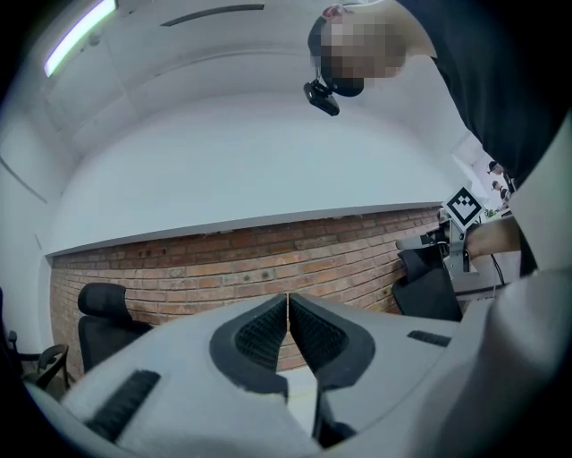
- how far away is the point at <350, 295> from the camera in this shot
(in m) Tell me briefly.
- The point at <350, 295> lies at roughly 0.592 meters from the camera.
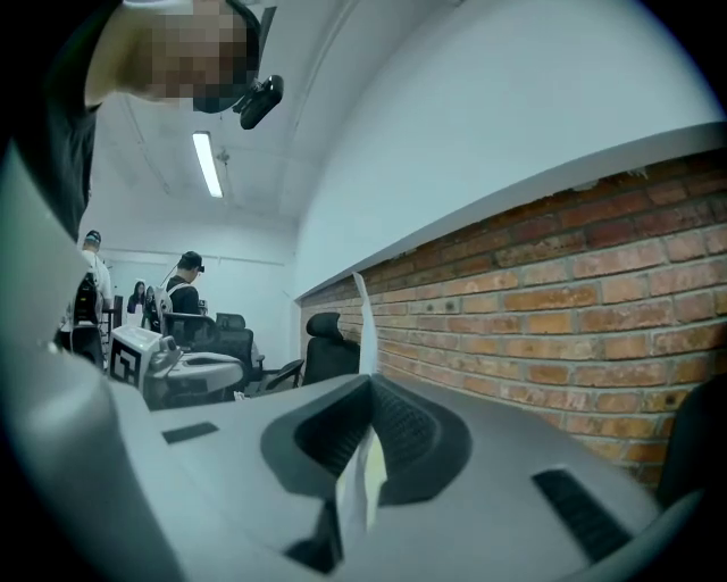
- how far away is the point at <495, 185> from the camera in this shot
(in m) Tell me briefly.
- The point at <495, 185> lies at roughly 0.287 meters from the camera.
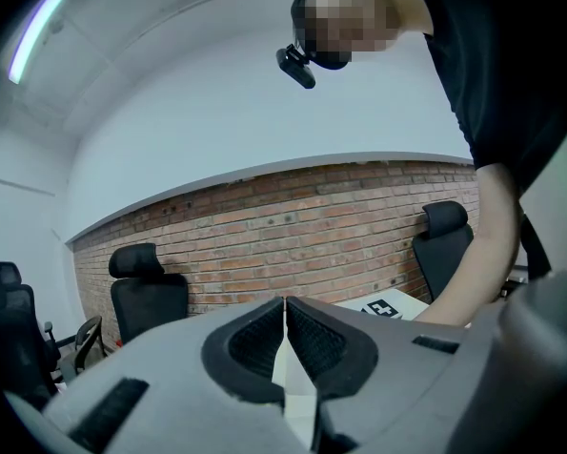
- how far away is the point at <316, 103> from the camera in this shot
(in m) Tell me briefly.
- The point at <316, 103> lies at roughly 0.589 meters from the camera.
